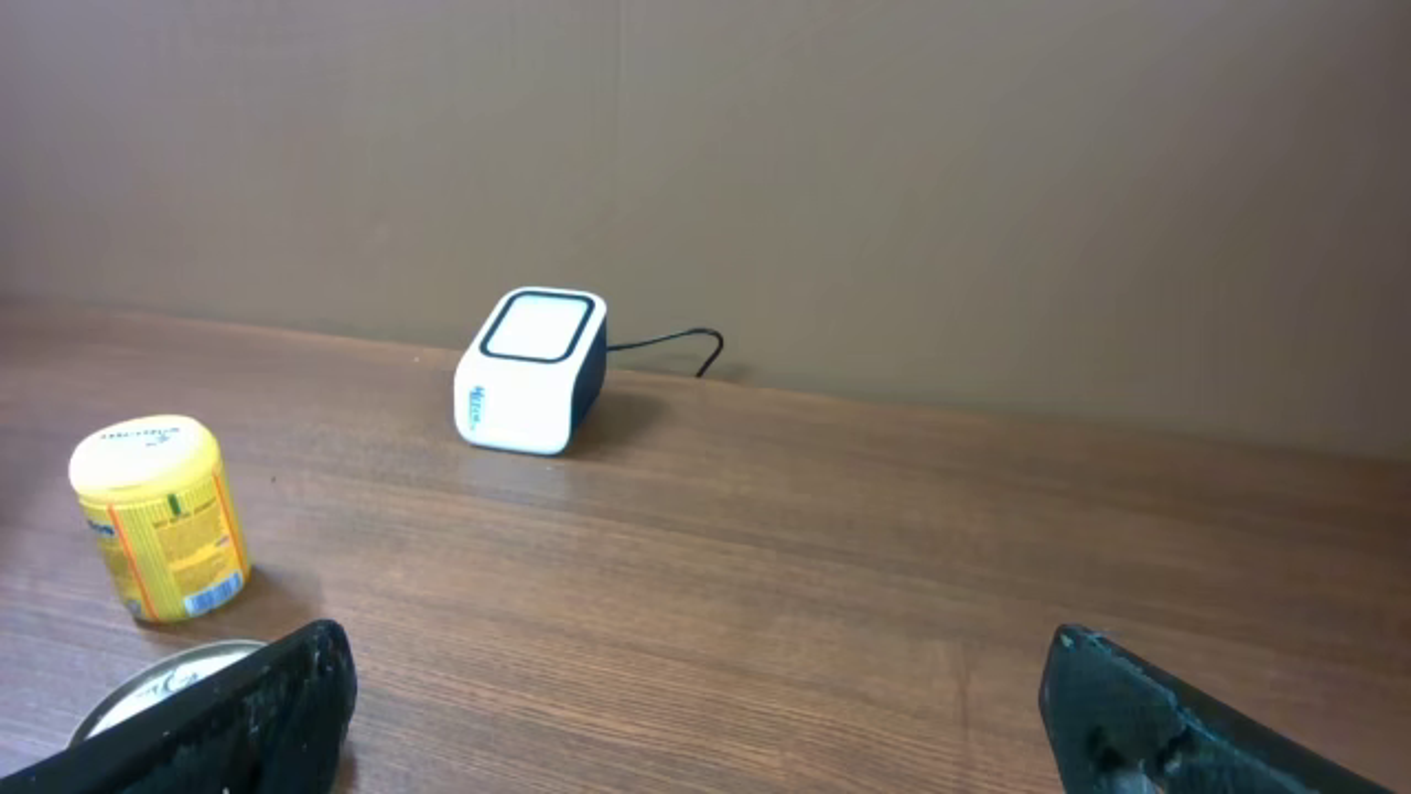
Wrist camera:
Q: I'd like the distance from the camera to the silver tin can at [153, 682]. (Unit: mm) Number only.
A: 281
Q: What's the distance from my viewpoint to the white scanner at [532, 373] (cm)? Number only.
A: 50.6
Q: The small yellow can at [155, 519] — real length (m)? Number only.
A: 0.102
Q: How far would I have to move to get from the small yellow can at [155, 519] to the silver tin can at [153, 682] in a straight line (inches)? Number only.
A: 3.2
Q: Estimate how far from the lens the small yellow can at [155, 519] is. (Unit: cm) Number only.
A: 32.9
